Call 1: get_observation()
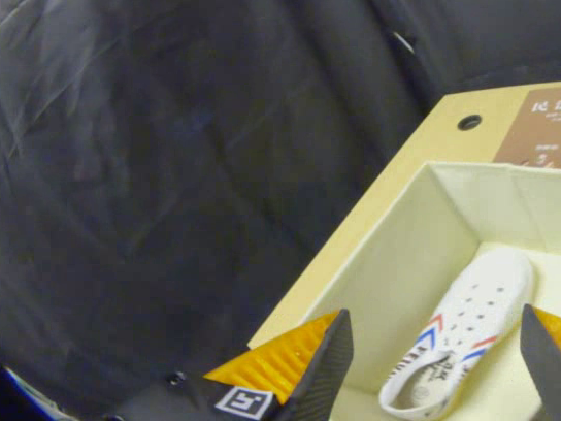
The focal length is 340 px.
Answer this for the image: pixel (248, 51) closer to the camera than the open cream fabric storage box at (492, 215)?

no

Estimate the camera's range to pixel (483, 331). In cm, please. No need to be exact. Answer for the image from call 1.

~25 centimeters

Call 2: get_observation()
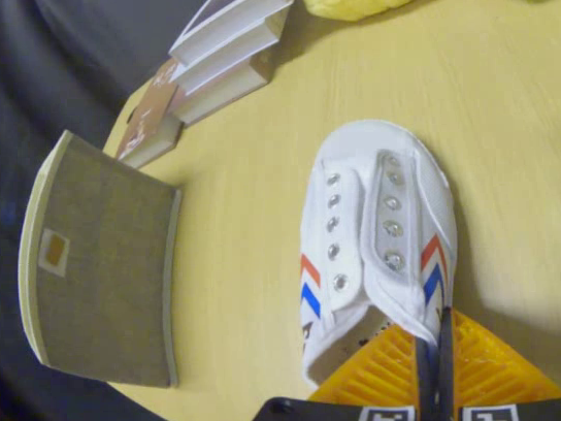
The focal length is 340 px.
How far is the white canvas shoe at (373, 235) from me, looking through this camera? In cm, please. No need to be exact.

~15 centimeters

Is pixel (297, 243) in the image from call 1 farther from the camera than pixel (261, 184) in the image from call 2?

yes

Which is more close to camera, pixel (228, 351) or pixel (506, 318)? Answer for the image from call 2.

pixel (506, 318)

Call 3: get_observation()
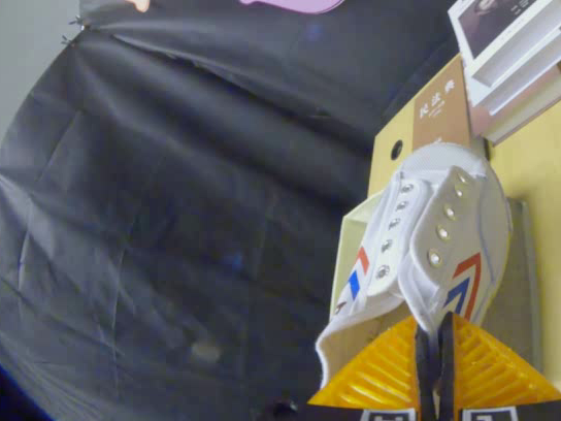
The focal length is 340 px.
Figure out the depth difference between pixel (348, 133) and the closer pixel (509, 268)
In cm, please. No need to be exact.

~81 centimeters

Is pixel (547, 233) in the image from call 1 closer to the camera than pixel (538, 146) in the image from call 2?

no

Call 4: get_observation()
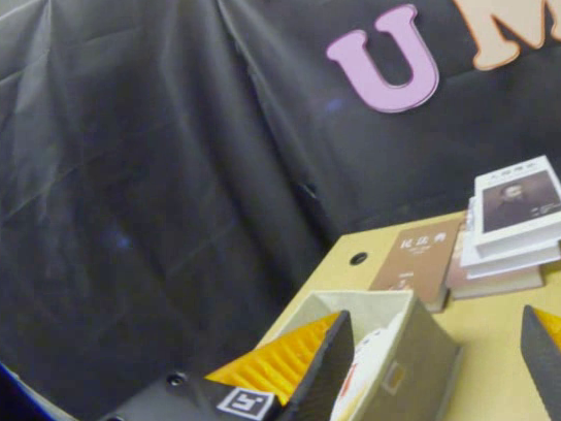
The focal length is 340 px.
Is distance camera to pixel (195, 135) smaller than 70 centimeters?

no

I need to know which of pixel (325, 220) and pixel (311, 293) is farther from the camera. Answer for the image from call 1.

pixel (325, 220)

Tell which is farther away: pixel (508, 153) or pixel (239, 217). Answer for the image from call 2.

pixel (239, 217)

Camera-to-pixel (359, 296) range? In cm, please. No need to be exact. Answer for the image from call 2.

~15 centimeters

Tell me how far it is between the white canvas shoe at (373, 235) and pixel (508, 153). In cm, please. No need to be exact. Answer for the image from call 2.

~12 centimeters

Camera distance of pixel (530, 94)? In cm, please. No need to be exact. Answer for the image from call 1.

~46 centimeters

